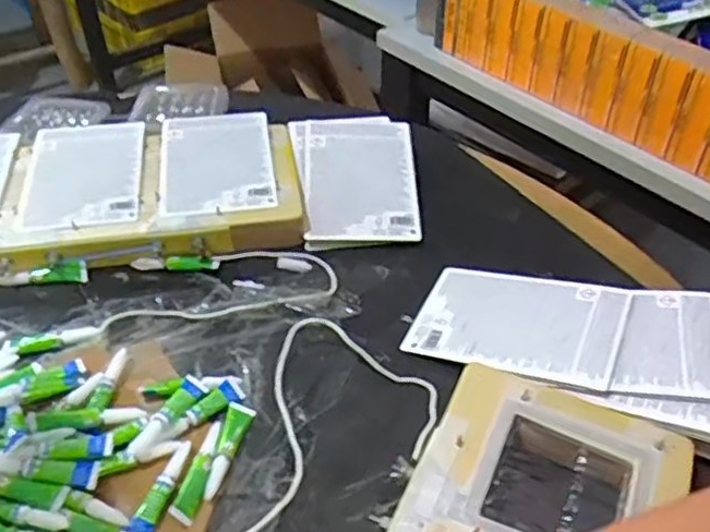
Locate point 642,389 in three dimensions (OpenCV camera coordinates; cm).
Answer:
(21.4, 9.2, 52.8)

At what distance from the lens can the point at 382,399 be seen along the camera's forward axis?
0.574 metres

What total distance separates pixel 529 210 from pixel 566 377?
257 millimetres

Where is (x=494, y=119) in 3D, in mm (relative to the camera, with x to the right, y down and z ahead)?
(188, -198, 953)

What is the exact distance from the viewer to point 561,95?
2.783ft

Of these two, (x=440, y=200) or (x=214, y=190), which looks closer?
(x=214, y=190)

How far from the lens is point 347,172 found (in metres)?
0.738

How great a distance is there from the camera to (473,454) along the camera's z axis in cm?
49.7

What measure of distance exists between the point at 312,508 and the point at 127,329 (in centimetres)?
23.9

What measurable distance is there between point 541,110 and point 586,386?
0.446 meters

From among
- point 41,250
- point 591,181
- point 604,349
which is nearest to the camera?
point 604,349

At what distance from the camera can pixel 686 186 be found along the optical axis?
0.768 m

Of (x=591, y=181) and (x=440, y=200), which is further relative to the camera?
(x=591, y=181)

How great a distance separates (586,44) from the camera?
0.843 m

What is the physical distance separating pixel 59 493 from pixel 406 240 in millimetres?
380

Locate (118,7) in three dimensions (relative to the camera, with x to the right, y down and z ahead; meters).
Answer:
(-0.813, -0.889, 2.398)

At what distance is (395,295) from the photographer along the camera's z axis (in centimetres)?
66.1

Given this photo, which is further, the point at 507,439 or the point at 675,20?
the point at 675,20

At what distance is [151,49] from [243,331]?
2141mm

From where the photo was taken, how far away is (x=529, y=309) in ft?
1.979

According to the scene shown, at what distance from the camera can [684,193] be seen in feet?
2.530

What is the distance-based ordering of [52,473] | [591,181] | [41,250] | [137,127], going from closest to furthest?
[52,473]
[41,250]
[137,127]
[591,181]

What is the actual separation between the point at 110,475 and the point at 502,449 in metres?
0.280
